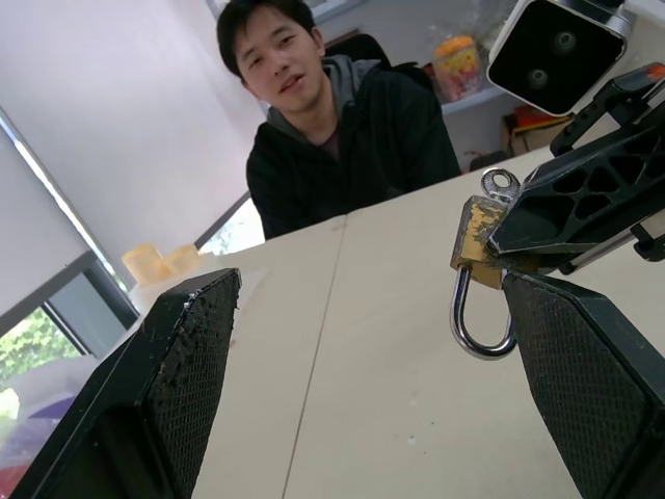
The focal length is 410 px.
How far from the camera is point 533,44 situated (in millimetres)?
160

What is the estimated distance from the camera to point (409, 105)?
86.4 centimetres

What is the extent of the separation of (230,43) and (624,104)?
0.85m

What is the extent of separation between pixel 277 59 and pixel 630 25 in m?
0.77

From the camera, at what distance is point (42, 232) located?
92.3cm

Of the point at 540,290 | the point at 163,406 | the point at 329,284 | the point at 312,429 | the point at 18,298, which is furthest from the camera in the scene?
the point at 18,298

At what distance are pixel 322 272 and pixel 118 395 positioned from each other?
542mm

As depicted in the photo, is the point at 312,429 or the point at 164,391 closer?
the point at 164,391

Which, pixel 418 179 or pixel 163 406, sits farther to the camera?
pixel 418 179

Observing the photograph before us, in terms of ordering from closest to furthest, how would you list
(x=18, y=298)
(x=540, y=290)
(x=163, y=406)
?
(x=163, y=406), (x=540, y=290), (x=18, y=298)

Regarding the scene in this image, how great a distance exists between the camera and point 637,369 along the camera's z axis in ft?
0.20

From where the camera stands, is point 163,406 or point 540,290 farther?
point 540,290

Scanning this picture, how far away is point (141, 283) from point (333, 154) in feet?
1.56

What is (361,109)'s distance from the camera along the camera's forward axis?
0.88 meters

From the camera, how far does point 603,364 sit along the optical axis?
2.60 inches

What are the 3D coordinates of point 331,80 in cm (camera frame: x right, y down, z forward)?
(0.0, -37.6, 89.9)

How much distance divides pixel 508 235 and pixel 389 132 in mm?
809

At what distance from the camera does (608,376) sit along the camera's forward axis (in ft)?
0.21

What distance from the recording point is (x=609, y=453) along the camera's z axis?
0.07 metres

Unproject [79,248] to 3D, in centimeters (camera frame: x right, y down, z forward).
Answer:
(-62.1, -0.6, 100.1)

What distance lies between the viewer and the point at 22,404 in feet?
1.27

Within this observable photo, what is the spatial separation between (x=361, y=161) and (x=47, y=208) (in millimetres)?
737

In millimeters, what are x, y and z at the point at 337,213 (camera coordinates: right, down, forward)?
(11, -86, 934)
